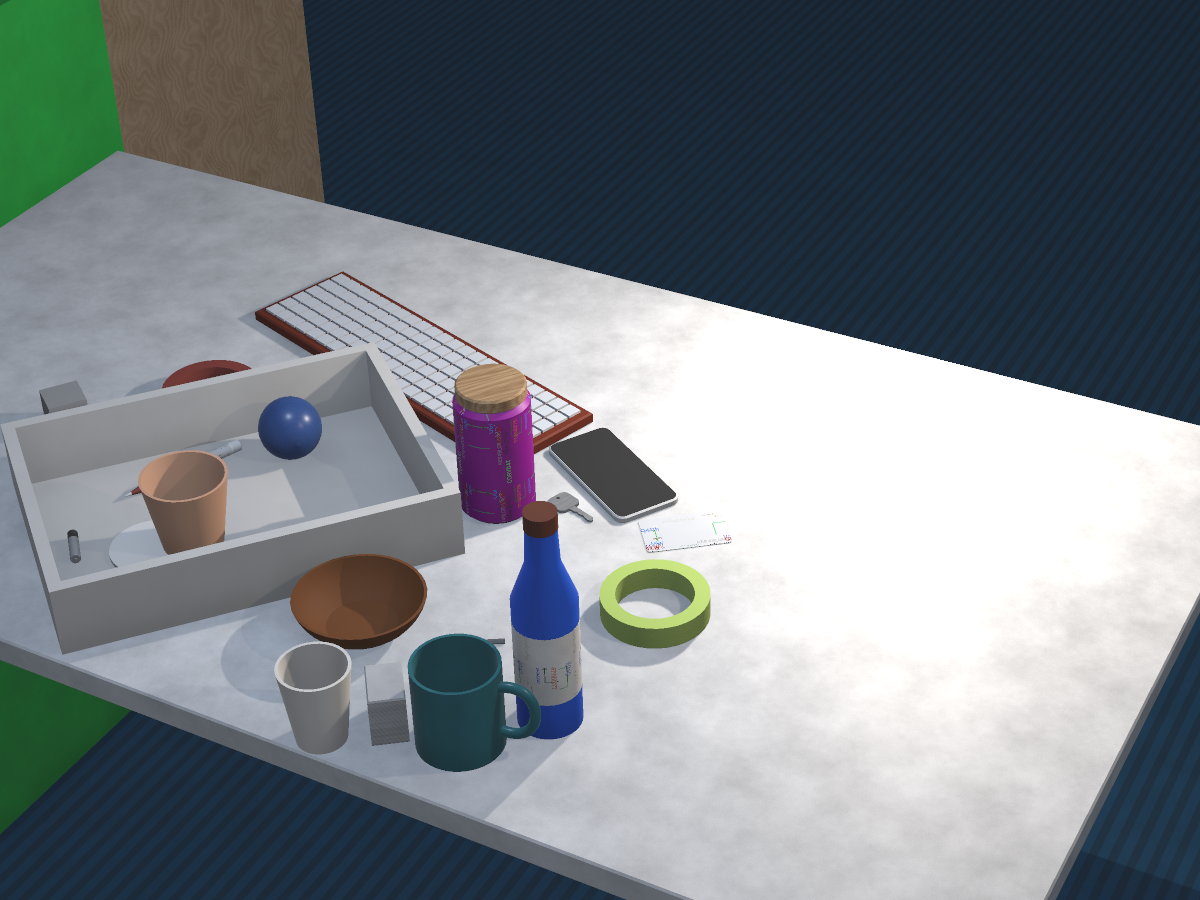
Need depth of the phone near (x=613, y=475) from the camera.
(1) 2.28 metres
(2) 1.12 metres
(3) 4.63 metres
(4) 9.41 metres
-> (1)
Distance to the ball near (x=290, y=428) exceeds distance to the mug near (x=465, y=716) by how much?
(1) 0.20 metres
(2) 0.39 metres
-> (2)
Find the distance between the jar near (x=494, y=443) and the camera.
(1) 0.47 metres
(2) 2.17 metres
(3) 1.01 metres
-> (2)
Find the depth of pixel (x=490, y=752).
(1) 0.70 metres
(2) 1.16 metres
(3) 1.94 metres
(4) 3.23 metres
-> (3)
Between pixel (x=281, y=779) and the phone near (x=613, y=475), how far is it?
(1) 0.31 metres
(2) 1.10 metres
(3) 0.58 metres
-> (2)
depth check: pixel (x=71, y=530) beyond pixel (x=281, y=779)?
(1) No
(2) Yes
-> (1)
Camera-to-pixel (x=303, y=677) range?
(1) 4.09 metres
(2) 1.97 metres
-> (2)
